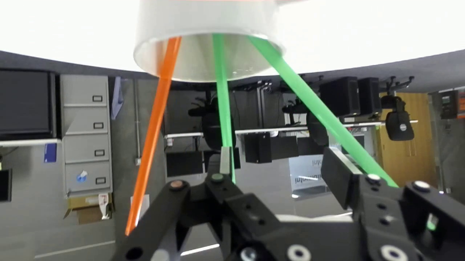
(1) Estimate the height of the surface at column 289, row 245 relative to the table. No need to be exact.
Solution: 19 centimetres
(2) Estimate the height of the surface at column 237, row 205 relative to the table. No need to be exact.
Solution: 18 centimetres
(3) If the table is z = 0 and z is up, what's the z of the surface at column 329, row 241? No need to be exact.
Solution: 19 centimetres
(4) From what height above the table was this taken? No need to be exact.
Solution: 16 centimetres
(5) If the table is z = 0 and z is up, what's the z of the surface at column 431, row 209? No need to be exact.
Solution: 19 centimetres
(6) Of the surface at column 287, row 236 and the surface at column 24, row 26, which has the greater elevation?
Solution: the surface at column 287, row 236
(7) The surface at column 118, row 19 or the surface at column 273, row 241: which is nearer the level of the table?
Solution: the surface at column 118, row 19
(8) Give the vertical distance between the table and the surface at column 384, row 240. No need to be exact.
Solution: 19 centimetres
